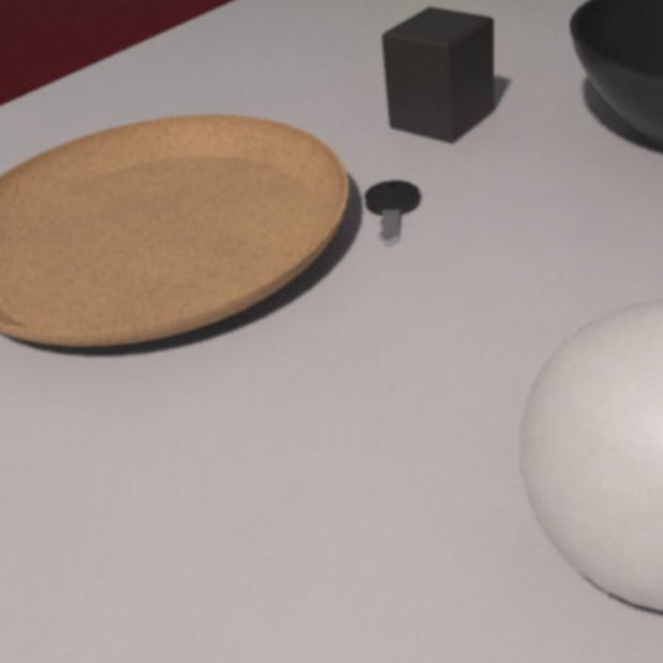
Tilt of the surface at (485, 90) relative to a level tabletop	90 degrees
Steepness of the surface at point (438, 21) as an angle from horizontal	0 degrees
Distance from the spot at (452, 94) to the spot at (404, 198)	6 cm
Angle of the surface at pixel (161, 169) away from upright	90 degrees
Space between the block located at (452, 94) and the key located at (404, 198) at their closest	4 cm
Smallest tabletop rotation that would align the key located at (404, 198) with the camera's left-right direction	80 degrees
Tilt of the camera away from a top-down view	50 degrees
